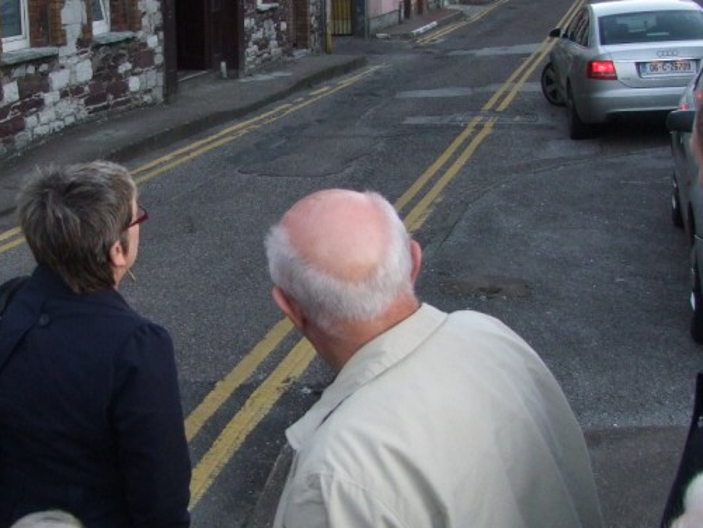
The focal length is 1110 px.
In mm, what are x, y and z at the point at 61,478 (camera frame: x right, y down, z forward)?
(-733, 542, 2785)

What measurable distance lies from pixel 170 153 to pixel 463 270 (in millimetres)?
6137

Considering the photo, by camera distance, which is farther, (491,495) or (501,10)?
(501,10)

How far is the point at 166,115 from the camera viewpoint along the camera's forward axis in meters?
15.5

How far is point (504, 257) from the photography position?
873cm

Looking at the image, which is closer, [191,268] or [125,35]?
[191,268]

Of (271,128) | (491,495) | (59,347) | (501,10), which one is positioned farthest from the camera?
(501,10)

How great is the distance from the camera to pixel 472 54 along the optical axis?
25.4 m

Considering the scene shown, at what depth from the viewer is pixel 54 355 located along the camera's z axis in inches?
107

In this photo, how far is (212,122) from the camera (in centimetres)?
1563

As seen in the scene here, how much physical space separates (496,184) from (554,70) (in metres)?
5.62

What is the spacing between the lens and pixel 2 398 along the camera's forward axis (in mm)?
2733

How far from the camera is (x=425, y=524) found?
214cm

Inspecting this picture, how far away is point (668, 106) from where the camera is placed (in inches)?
512

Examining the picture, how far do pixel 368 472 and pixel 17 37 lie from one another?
12.2 meters

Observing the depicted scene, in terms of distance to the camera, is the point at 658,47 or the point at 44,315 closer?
the point at 44,315

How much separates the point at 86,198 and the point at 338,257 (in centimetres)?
92

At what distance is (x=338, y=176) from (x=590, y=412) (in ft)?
20.7

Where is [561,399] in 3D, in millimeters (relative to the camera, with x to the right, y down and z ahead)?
(474, 306, 2648)

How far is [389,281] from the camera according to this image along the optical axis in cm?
228

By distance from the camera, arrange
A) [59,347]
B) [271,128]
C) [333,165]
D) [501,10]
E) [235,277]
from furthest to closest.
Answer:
1. [501,10]
2. [271,128]
3. [333,165]
4. [235,277]
5. [59,347]

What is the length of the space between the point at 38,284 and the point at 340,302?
98cm

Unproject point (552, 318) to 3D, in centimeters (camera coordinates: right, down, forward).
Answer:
(127, 34, 740)
